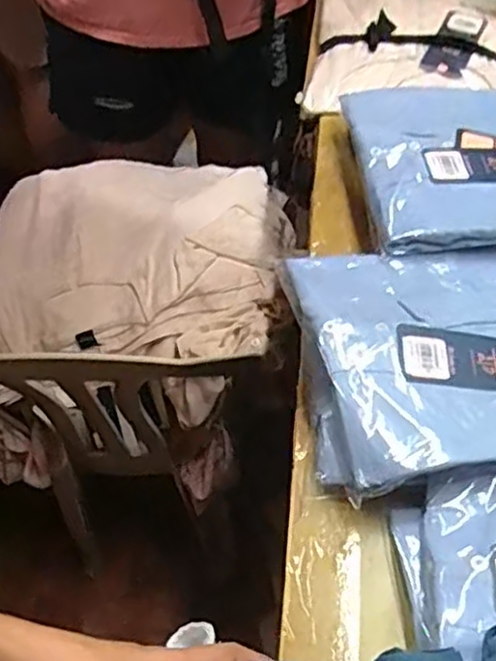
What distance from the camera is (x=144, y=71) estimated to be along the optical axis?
1081mm

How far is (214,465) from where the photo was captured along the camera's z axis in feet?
3.215

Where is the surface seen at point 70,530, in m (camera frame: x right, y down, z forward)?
(-0.287, 0.323, 1.048)

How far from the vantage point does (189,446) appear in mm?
993

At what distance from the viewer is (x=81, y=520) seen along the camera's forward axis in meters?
1.040

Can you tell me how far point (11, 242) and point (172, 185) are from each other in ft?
0.827

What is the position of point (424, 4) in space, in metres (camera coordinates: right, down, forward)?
(0.203, -0.366, 0.851)

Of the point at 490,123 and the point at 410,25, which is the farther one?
the point at 410,25

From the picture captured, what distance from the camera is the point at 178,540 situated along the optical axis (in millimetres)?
1039

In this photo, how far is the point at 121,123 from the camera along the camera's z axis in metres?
1.158

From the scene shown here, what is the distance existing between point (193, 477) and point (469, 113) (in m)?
0.604

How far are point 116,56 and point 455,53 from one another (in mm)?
514

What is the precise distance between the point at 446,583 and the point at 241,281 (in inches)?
21.32

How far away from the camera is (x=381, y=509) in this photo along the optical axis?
1.528ft

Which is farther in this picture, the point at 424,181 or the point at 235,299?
the point at 235,299

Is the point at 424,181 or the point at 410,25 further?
the point at 410,25

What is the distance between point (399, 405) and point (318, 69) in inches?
18.50

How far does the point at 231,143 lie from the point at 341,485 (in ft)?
2.805

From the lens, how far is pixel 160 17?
102.7 cm

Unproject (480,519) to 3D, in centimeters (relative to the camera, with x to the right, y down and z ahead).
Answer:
(15.1, 12.4, 42.6)

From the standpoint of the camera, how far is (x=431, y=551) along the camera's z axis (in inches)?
16.39
